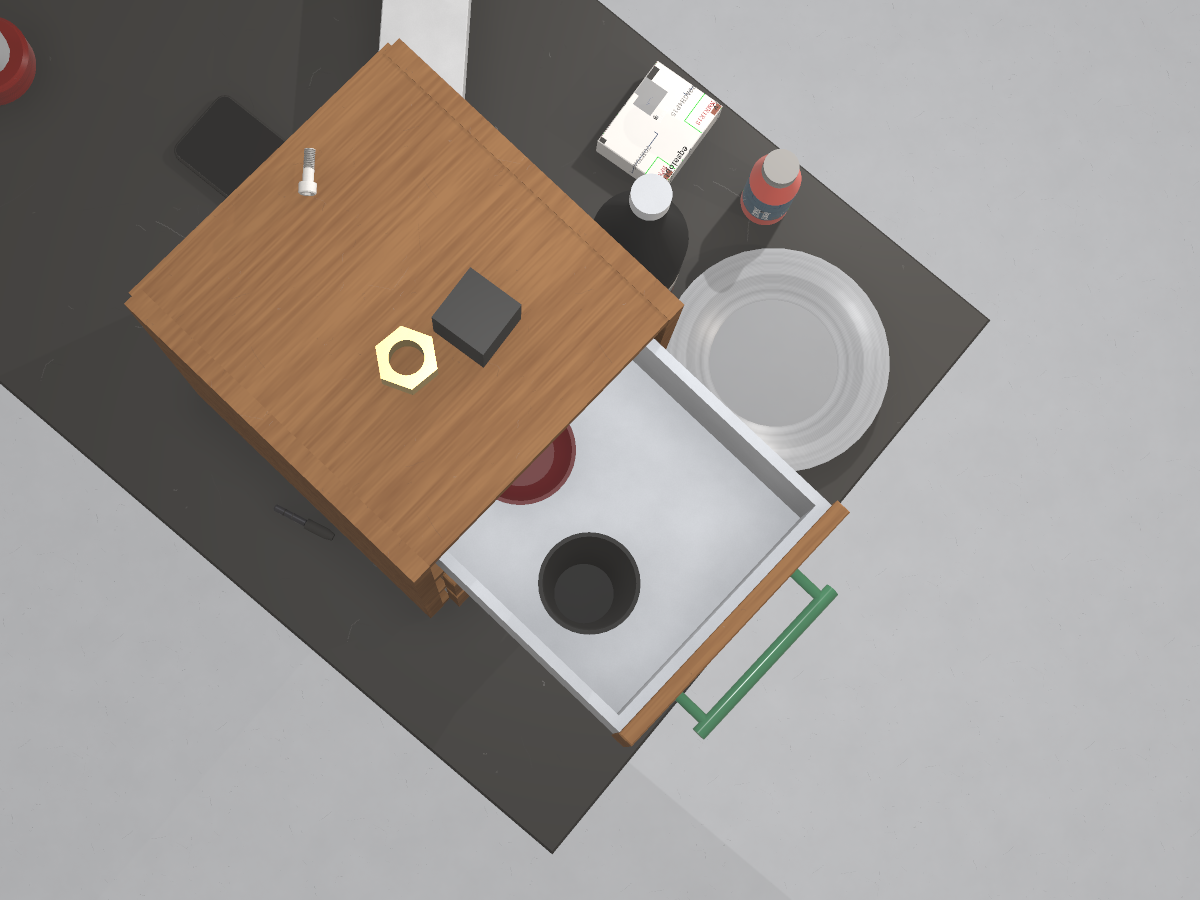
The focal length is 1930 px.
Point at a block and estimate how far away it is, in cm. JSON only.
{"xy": [476, 317], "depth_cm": 128.1}
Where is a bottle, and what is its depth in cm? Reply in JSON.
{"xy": [771, 187], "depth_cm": 160.8}
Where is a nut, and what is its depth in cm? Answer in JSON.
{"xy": [398, 342], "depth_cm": 130.0}
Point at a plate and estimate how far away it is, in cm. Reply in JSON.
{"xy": [786, 350], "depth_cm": 167.2}
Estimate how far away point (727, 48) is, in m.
2.629
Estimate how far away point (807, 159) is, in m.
2.610
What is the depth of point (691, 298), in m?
1.661
